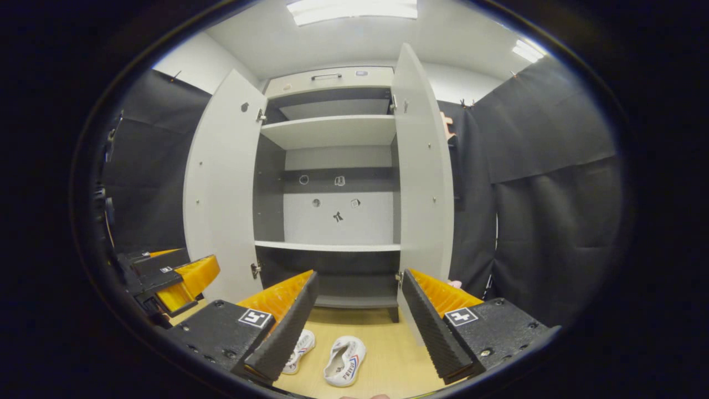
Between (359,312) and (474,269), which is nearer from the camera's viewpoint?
(359,312)

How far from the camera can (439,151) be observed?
228 mm

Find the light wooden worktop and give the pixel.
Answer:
(388, 354)

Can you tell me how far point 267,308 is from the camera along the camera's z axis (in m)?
0.081

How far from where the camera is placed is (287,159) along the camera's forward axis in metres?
0.793

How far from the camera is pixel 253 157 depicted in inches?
19.67

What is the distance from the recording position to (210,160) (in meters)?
0.296

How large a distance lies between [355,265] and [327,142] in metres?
0.612

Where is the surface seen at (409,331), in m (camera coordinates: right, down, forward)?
(0.167, 0.455, 0.398)

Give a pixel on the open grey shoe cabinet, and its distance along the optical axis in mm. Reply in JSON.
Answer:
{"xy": [332, 183], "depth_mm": 779}

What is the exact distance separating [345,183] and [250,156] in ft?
1.391

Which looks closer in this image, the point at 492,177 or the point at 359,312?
the point at 359,312

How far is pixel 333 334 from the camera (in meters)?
0.401

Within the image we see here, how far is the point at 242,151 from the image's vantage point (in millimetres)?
428

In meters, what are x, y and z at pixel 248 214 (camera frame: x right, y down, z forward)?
(-0.332, 0.037, 0.481)

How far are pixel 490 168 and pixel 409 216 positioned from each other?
1.035 m

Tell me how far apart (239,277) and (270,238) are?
267mm

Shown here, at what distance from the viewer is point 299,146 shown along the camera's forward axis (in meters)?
0.757
